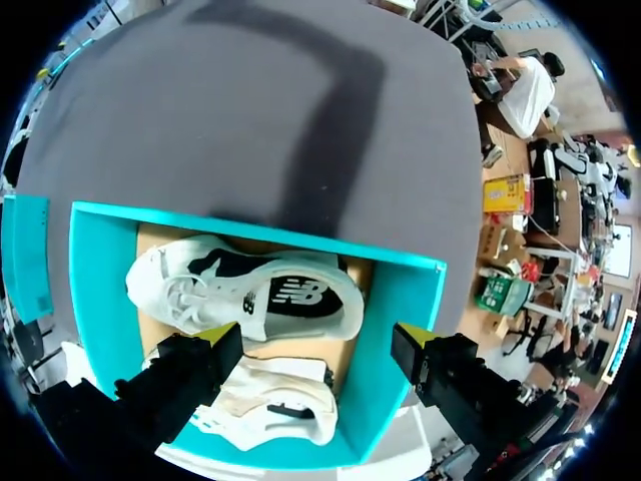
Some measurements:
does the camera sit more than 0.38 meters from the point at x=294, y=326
No
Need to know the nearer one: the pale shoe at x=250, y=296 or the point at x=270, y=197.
The pale shoe at x=250, y=296
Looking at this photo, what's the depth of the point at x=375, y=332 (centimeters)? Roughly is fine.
Around 25 centimeters
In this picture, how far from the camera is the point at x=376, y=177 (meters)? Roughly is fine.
Around 0.29 meters
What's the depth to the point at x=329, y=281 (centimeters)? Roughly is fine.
Around 19 centimeters
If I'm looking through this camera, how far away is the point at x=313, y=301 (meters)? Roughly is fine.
Around 0.23 meters
